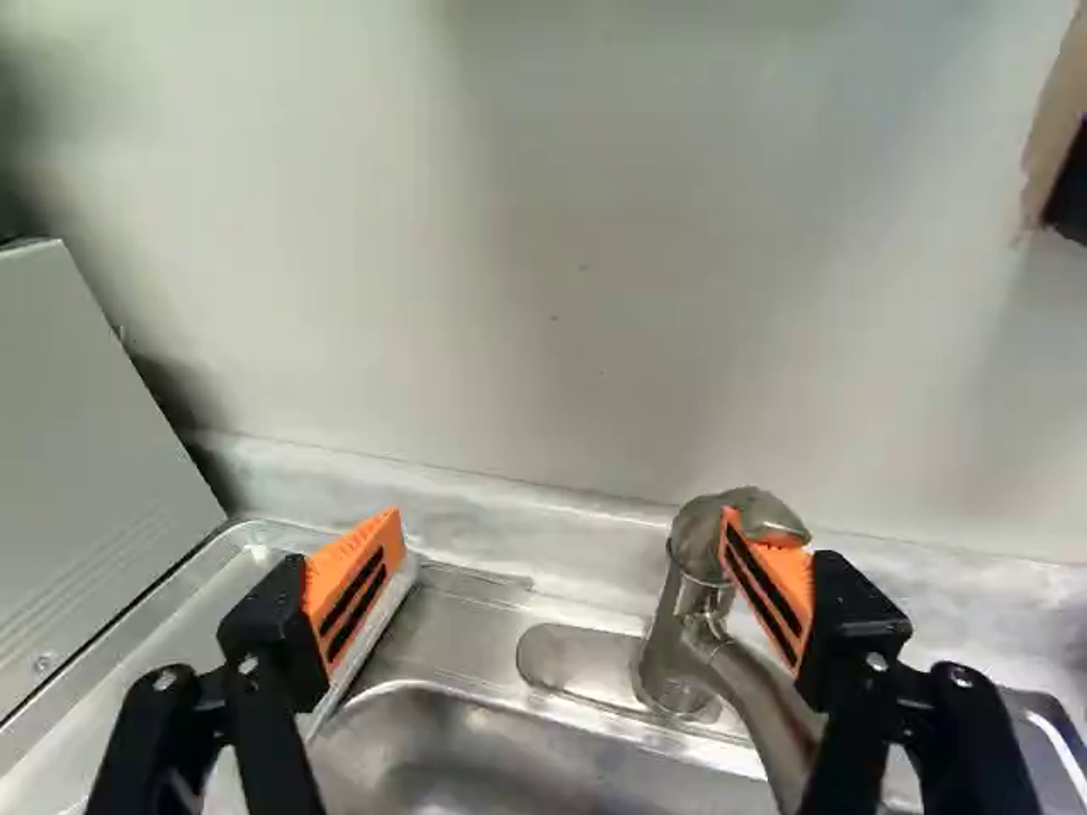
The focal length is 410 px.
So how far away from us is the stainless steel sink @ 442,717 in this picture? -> About 33.1cm
